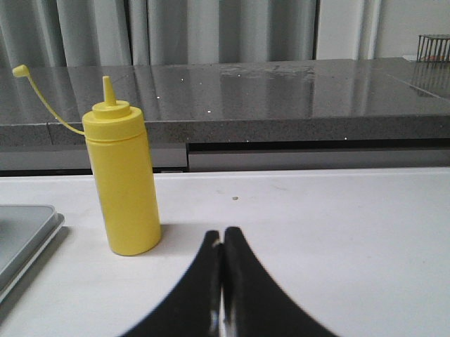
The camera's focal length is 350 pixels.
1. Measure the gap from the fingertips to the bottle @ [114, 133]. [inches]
10.1
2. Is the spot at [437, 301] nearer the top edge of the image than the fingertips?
no
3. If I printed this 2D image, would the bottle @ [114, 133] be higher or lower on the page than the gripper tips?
higher
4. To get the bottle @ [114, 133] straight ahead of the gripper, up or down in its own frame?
down
